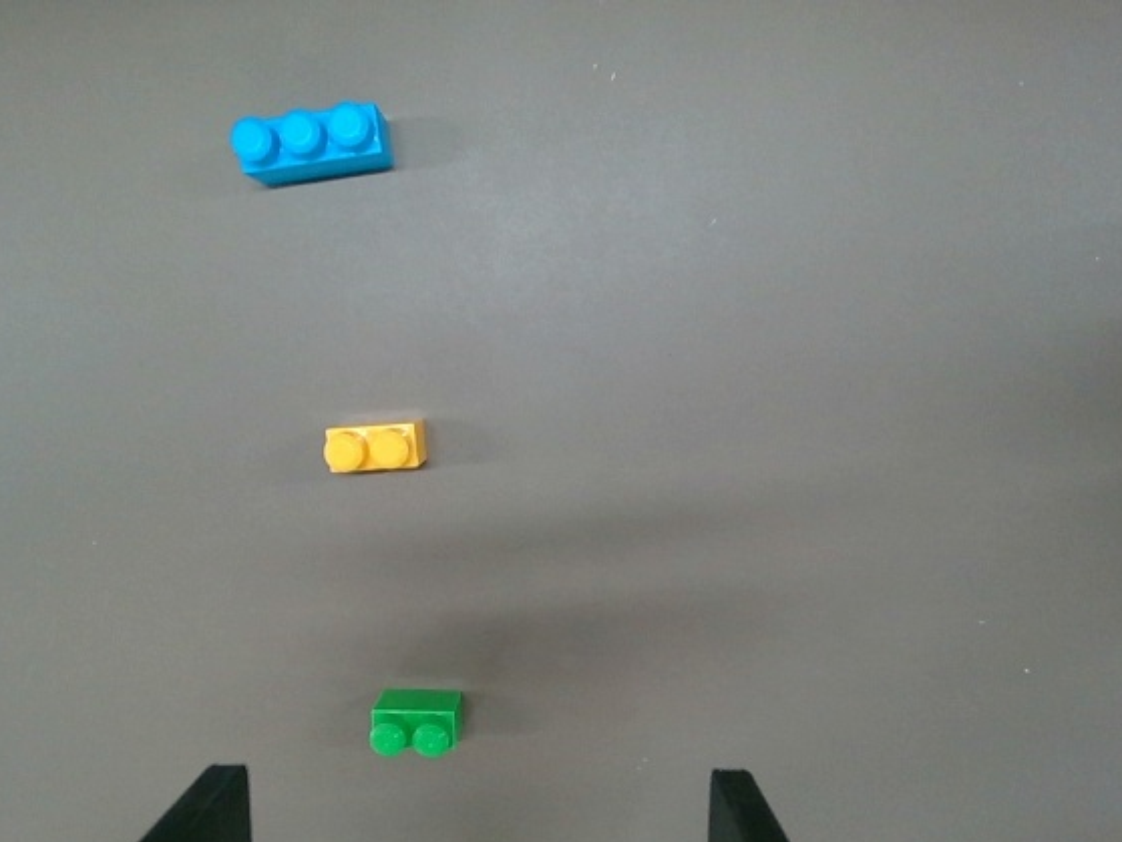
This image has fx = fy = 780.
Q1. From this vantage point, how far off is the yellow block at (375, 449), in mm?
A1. 535

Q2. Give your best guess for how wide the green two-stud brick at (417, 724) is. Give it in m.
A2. 0.067

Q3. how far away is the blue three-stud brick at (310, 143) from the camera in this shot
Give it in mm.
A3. 500

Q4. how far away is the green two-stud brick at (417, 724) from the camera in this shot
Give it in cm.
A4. 57.6

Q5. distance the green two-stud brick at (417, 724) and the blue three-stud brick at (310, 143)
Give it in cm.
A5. 40.8

